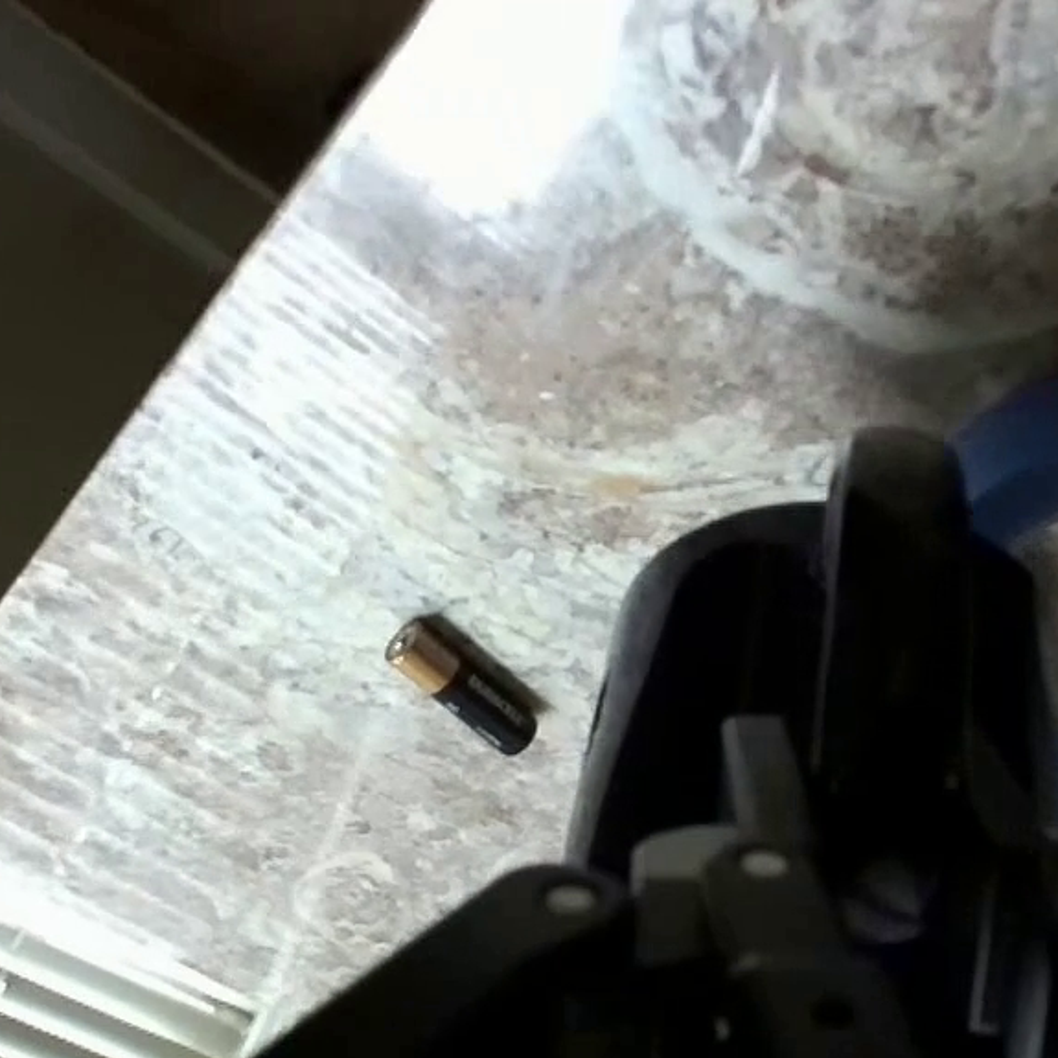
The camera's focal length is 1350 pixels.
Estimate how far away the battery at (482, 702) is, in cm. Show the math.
True span: about 5.0 cm
Opposite edges: (398, 633), (530, 742)
Apparent span = sqrt((530 - 398)^2 + (742 - 633)^2) = 171 px
Distance from the camera = focal length * true span / apparent span = 1350 * 5.0 / 171 = 39.5 cm
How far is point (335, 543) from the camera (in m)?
0.352
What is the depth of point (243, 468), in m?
0.337
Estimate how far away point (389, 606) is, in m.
0.368
